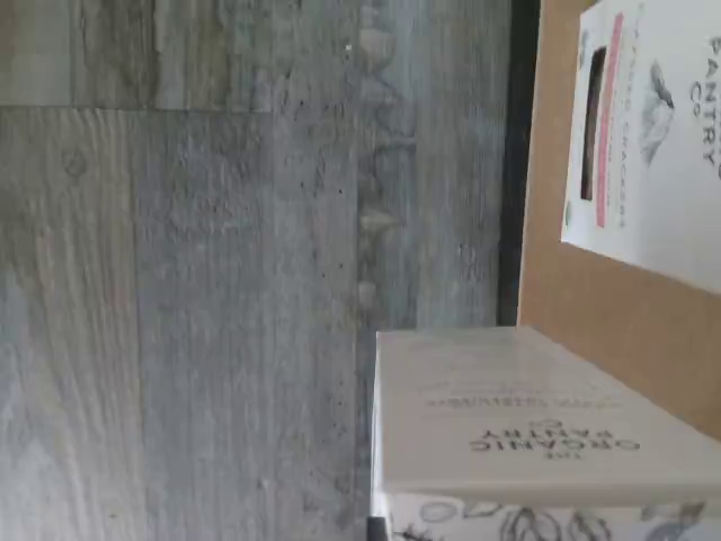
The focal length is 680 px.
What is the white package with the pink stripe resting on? A brown, cardboard-like surface
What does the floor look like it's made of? Grey, weathered-looking wood planks
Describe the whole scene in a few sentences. The camera looks down at a floor with a grey wood-plank pattern. On the right is a brown, cardboard-like surface with a white cracker box that has a pink stripe. In the lower right, close to the camera, is another pale box printed with The Organic Pantry Co, which appears upside down.
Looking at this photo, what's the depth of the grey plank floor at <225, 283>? 17 inches
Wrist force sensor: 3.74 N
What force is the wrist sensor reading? The wrist force sensor reads 3.74 N.
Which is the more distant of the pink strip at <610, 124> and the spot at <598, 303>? the spot at <598, 303>
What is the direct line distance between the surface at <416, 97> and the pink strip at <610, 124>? 6 inches
